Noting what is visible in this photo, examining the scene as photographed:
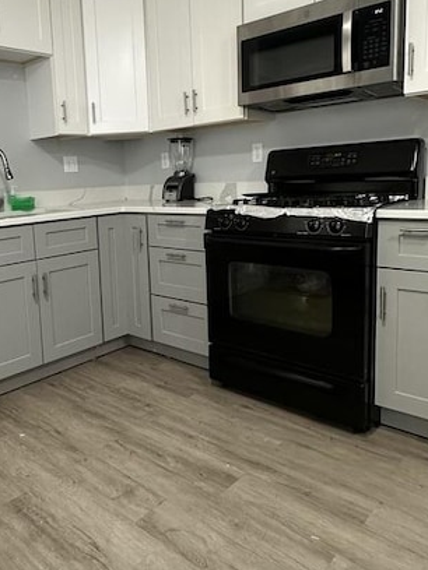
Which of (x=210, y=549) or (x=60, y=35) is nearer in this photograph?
(x=210, y=549)

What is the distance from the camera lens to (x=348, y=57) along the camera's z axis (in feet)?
7.16

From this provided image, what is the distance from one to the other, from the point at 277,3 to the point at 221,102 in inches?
21.7

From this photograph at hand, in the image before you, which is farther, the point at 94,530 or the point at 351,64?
the point at 351,64

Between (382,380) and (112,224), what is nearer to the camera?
(382,380)

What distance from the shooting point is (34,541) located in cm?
154

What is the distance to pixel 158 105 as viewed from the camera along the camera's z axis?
2.99 m

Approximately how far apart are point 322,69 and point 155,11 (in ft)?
4.03

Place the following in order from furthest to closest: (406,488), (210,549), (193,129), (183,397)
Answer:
(193,129) → (183,397) → (406,488) → (210,549)

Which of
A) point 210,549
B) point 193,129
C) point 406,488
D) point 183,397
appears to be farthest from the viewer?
point 193,129

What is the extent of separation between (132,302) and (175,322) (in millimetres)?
350

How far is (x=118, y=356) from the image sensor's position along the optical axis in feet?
10.1

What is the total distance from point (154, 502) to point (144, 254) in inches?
59.6

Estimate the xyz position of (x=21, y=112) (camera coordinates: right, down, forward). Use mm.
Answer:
(-1250, -1123, 2974)

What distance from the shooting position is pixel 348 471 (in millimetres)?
1980

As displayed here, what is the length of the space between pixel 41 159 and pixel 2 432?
1803mm

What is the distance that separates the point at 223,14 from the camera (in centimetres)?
259

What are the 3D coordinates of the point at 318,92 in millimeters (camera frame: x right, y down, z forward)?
(453, -887, 2314)

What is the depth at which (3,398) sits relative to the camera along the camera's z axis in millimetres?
2479

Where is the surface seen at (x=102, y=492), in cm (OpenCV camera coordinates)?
(-41, 72, 179)

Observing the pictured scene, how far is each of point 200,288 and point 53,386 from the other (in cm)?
95

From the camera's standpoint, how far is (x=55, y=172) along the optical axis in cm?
323

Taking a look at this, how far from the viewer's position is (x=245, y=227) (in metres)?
2.33
